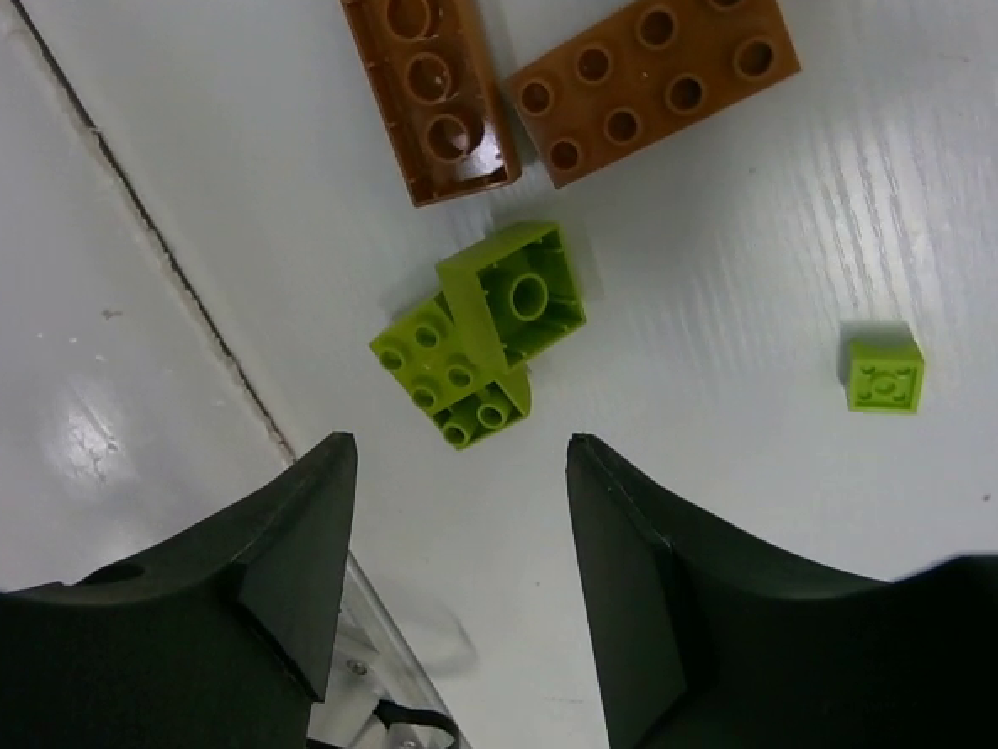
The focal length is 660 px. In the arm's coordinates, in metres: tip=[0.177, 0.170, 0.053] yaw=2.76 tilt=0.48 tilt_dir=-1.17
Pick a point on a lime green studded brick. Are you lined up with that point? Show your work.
Lime green studded brick: pixel (510, 285)
Where the gripper would land: (514, 358)
Error right in the image ≈ -0.003 m
Error up in the image ≈ 0.019 m
Image right, in the arm's axes = (cos(yaw), sin(yaw)) = (cos(2.76), sin(2.76)) = (-0.928, 0.372)
Image up, in the arm's axes = (-sin(yaw), cos(yaw)) = (-0.372, -0.928)
Move = error right × image right + error up × image up = -0.003 × (-0.928, 0.372) + 0.019 × (-0.372, -0.928) = (-0.004, -0.019) m
Goal = tip + move = (0.177, 0.170) + (-0.004, -0.019) = (0.173, 0.151) m
Length of the move = √((-0.004)² + (-0.019)²) = 0.019 m
Lined up (within 0.02 m)? 0.019 < 0.02, so yes
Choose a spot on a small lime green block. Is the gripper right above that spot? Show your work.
Small lime green block: pixel (884, 371)
Where the gripper would land: (514, 358)
Error right in the image ≈ 0.094 m
Error up in the image ≈ 0.003 m
Image right, in the arm's axes = (cos(yaw), sin(yaw)) = (cos(2.76), sin(2.76)) = (-0.928, 0.372)
Image up, in the arm's axes = (-sin(yaw), cos(yaw)) = (-0.372, -0.928)
Move = error right × image right + error up × image up = 0.094 × (-0.928, 0.372) + 0.003 × (-0.372, -0.928) = (-0.088, 0.032) m
Goal = tip + move = (0.177, 0.170) + (-0.088, 0.032) = (0.089, 0.202) m
Length of the move = √((-0.088)² + 0.032²) = 0.094 m
Lined up (within 0.02 m)? 0.094 ≥ 0.02, so no
